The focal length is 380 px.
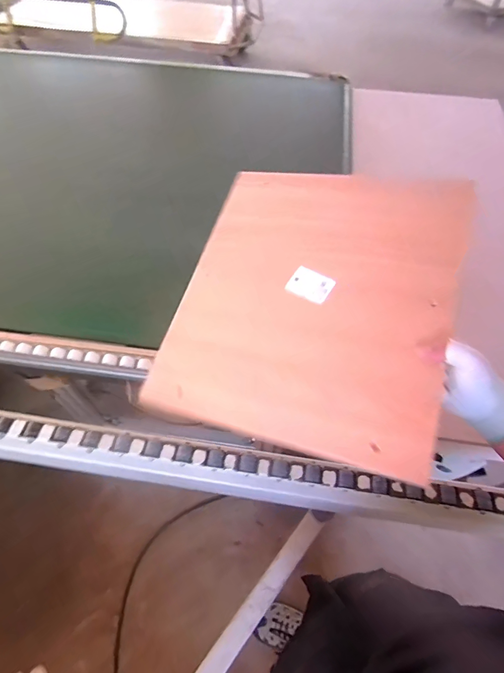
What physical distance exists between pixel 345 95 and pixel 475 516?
1.449 m

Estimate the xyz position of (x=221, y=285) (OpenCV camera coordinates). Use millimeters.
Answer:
(-45, -75, 564)

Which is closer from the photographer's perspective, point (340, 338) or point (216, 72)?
point (340, 338)

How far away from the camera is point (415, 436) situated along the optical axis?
41.4cm

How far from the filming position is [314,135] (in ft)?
4.172

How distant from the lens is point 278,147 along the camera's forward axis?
52.09 inches

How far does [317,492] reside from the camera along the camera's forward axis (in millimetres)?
574

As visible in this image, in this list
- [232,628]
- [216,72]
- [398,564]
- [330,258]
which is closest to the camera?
[330,258]

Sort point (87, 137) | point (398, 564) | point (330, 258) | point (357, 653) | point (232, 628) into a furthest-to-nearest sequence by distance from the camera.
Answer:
point (87, 137) > point (398, 564) > point (232, 628) > point (330, 258) > point (357, 653)

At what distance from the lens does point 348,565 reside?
1.302 m

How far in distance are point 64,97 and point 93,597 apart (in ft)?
6.961

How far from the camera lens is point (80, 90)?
6.050ft

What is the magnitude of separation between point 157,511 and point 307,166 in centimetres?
129.6

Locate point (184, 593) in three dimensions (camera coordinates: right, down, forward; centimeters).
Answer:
(-22.2, 84.6, 126.0)

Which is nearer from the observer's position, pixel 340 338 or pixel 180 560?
pixel 340 338

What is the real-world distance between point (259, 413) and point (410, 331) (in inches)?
8.14

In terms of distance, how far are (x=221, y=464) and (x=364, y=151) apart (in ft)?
4.484

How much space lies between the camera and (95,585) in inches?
47.93

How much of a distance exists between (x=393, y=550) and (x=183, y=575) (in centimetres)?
70.3

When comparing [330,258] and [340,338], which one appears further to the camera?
[330,258]

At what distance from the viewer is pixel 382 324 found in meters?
0.474

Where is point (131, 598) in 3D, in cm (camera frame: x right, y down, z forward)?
(-39.2, 84.9, 123.9)

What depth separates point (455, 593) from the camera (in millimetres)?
1182
